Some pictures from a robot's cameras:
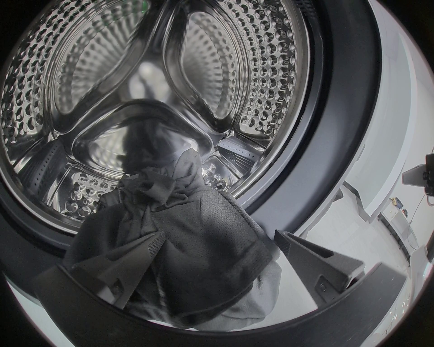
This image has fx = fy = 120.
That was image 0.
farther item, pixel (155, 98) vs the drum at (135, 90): pixel (155, 98)
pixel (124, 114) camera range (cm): 19.2
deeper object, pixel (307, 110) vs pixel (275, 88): pixel (275, 88)
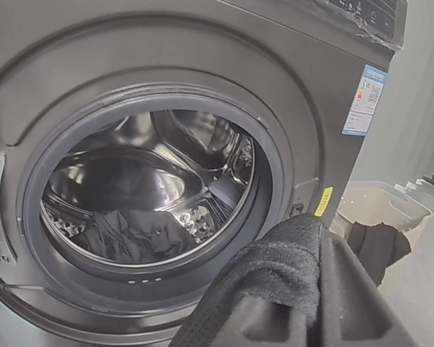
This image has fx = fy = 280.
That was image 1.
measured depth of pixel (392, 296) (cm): 91.3
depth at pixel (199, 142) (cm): 67.7
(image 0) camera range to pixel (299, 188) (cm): 10.8
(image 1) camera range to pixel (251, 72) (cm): 29.7
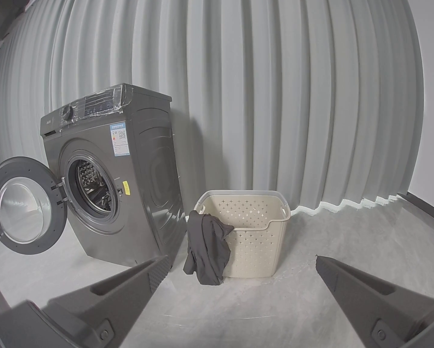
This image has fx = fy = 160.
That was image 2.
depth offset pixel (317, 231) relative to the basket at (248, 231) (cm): 32.7
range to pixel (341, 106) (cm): 85.5
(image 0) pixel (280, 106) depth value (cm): 22.3
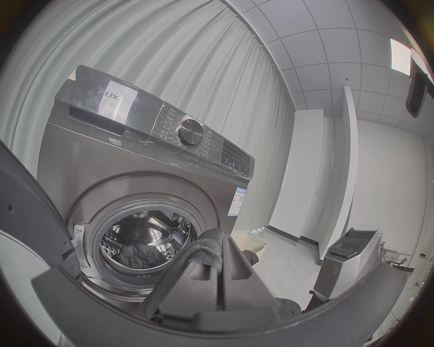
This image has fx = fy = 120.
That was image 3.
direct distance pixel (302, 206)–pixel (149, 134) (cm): 267.7
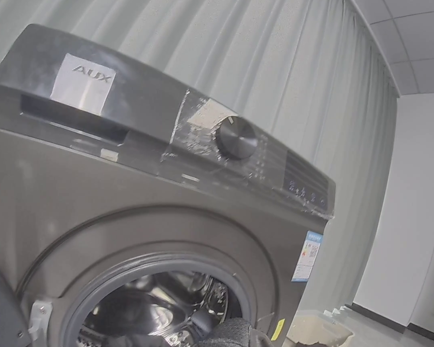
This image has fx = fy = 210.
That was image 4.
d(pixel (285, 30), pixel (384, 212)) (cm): 220.2
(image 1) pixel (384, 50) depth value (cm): 34.4
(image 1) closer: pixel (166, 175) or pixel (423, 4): pixel (166, 175)
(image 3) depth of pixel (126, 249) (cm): 36.3
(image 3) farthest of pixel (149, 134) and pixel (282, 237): pixel (282, 237)
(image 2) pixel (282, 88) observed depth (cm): 90.5
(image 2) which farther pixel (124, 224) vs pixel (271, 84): pixel (271, 84)
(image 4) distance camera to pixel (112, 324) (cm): 49.5
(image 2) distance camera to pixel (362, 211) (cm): 98.4
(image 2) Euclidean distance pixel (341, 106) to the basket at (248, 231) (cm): 108.1
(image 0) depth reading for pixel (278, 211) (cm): 11.4
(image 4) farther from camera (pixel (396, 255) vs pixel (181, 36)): pixel (396, 255)
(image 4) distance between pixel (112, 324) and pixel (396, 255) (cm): 265.1
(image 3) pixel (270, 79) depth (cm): 151.5
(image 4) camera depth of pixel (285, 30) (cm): 114.7
